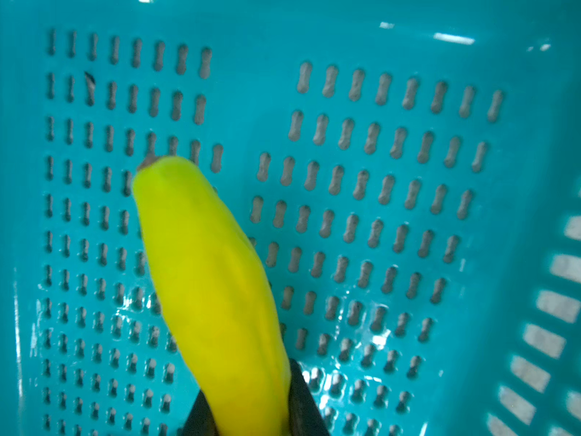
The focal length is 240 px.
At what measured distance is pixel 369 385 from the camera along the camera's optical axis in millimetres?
103

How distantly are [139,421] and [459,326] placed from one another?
14.9cm

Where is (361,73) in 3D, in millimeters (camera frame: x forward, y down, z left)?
(92, -47, -24)

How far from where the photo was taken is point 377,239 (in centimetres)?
9.9

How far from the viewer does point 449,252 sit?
99mm

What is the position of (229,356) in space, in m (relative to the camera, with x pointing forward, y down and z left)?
(0.059, 0.033, 0.016)

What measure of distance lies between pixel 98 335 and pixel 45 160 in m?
0.077

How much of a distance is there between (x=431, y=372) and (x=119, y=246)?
0.139m

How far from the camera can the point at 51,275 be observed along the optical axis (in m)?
0.100

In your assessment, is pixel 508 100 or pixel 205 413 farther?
pixel 508 100

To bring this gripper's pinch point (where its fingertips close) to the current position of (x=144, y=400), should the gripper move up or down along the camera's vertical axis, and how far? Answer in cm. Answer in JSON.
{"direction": "down", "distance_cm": 2.9}

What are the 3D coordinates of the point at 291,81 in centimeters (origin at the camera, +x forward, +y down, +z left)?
(9.2, -4.6, 0.0)

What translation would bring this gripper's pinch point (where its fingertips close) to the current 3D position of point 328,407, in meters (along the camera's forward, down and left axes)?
(0.015, 0.022, -0.029)

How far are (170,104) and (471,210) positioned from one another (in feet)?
0.384

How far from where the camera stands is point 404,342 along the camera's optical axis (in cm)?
10.1

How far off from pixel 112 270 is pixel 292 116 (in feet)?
0.321

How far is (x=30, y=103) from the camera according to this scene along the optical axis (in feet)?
0.292

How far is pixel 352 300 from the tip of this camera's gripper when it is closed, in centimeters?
4.5

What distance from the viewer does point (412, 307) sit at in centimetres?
9.9

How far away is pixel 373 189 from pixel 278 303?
56 mm

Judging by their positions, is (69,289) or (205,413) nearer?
(205,413)

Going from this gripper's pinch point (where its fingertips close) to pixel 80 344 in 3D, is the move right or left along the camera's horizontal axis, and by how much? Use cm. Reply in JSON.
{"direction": "left", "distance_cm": 9.0}

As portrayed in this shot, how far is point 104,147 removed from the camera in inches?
3.67

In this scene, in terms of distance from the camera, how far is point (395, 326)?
3.95 inches
